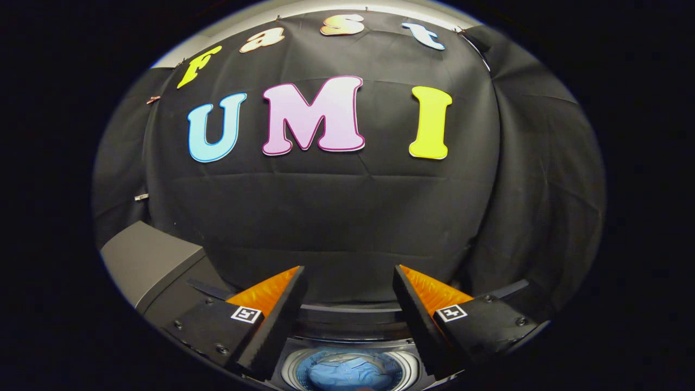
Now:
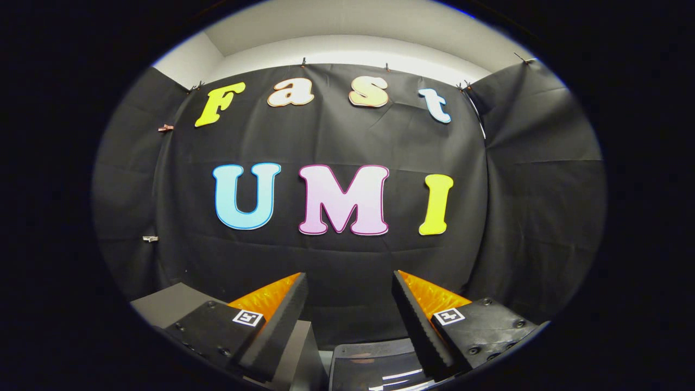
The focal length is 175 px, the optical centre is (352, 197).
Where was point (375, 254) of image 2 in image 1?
[352, 172]
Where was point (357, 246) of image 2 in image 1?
[328, 167]
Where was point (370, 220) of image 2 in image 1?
[341, 132]
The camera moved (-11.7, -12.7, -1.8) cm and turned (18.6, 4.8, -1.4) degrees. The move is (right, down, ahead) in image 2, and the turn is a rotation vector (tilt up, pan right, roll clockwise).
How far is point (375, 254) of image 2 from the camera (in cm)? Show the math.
Match in image 1: (352, 172)
Lens distortion: too large to triangulate
Depth ≈ 53.6 cm
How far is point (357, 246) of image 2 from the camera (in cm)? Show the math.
Match in image 1: (328, 167)
Lens distortion: too large to triangulate
Depth ≈ 53.4 cm
